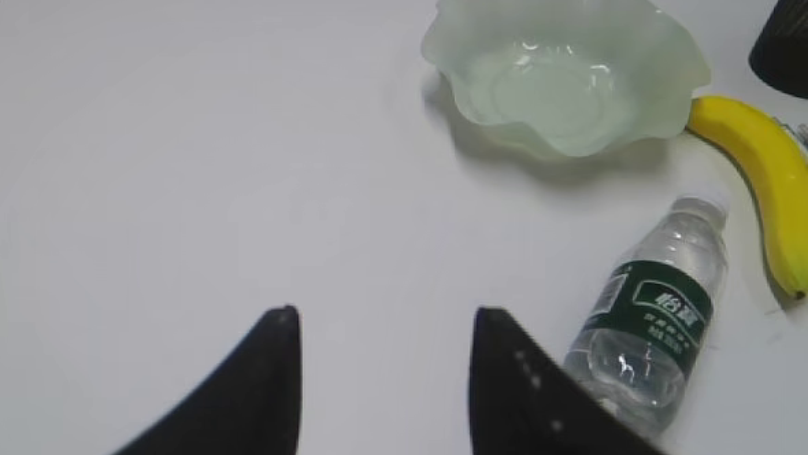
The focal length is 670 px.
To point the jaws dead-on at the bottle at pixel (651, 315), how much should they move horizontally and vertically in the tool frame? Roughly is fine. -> right 14 cm; down 11 cm
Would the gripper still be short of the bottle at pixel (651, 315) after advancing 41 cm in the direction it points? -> no
